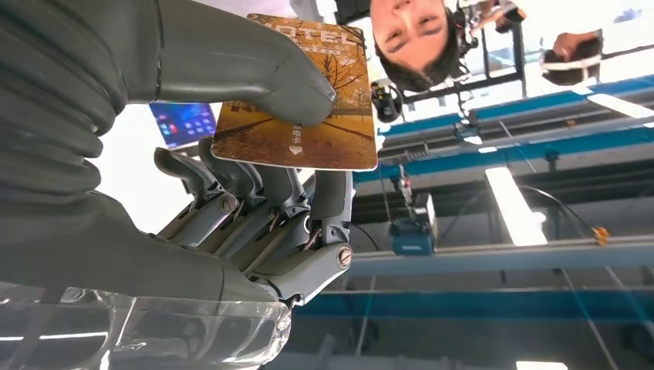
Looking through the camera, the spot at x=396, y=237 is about 6.9 feet away.
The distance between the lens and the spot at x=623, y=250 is 5.8 feet.
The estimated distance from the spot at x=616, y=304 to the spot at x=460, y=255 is 2.7 feet.
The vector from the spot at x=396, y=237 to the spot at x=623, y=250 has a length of 3.9 feet.
